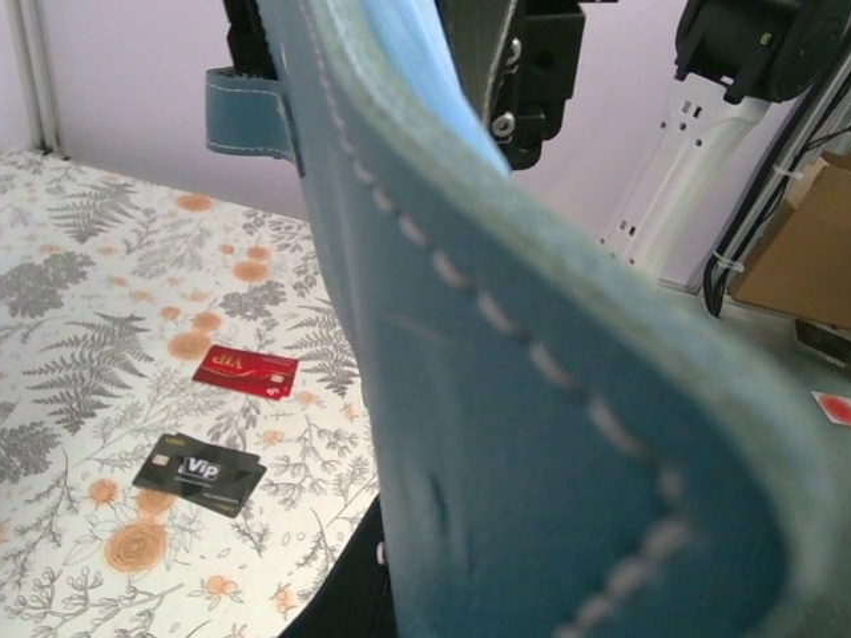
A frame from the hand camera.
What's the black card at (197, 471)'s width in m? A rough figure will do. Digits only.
0.05
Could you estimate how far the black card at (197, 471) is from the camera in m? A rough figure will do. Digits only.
0.47
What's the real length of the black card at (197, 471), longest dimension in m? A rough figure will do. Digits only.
0.09
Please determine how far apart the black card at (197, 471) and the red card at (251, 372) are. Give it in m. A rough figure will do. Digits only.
0.12
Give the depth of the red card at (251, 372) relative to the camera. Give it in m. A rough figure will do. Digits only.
0.56
